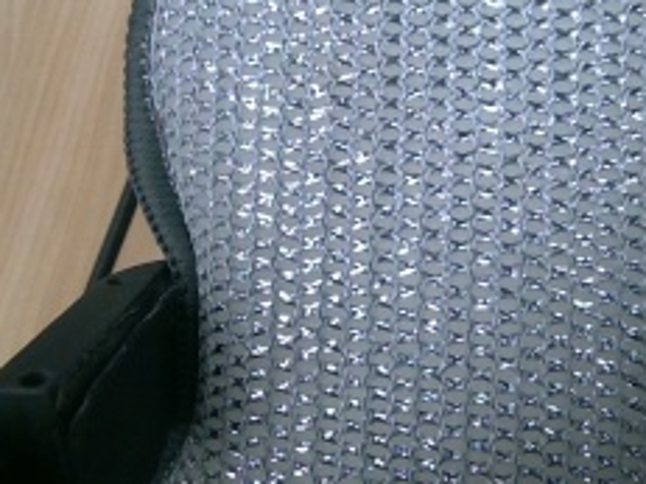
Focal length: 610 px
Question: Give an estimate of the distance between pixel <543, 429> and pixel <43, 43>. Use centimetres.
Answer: About 29.4 centimetres.

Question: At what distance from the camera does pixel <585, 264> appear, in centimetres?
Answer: That's 7.8 centimetres.

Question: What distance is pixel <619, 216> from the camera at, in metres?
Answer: Somewhere near 0.078 metres.

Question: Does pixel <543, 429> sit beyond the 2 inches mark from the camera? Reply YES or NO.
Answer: YES

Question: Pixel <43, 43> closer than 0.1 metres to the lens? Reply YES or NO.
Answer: NO

